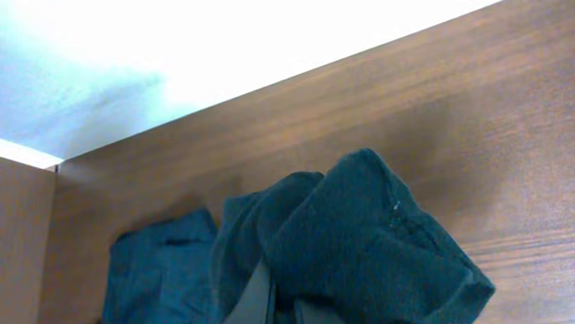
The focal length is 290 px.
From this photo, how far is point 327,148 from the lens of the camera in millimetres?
520

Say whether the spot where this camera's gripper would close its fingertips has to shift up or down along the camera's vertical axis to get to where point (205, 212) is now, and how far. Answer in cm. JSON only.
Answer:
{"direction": "down", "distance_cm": 4.9}

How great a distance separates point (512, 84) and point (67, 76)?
73.0 centimetres

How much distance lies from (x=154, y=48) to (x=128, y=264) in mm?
370

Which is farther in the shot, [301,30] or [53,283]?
[53,283]

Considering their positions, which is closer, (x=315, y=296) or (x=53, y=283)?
(x=315, y=296)

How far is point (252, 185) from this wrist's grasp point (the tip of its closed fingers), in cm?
45.1

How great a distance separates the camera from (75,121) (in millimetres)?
596

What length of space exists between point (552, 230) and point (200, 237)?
498 mm

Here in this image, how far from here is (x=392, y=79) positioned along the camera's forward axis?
524 millimetres

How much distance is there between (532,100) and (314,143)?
343 mm

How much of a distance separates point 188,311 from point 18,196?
462 mm

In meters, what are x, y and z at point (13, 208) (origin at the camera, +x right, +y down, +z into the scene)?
(-0.566, 0.094, 0.595)

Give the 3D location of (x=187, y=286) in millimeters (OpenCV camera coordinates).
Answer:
(-164, 200, 469)

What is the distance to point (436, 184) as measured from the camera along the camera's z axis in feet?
1.46

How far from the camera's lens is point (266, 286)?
2.72 inches

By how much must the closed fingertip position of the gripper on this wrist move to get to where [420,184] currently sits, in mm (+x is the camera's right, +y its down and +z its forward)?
(207, 1, 357)

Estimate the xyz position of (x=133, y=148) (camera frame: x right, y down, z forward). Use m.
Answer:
(-0.356, -0.033, 0.666)

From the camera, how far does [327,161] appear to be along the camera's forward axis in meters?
0.51

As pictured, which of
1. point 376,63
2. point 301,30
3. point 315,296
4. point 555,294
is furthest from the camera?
point 376,63

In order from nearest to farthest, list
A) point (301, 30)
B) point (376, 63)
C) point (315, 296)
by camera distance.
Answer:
point (315, 296) < point (301, 30) < point (376, 63)

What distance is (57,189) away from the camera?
698 mm

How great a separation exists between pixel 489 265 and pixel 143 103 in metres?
0.65

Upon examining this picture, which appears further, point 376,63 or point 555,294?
point 376,63

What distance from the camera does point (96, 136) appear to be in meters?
0.66

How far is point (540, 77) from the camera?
44.9cm

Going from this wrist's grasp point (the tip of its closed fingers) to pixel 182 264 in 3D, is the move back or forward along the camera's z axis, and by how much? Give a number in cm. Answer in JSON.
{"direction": "forward", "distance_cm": 37.3}
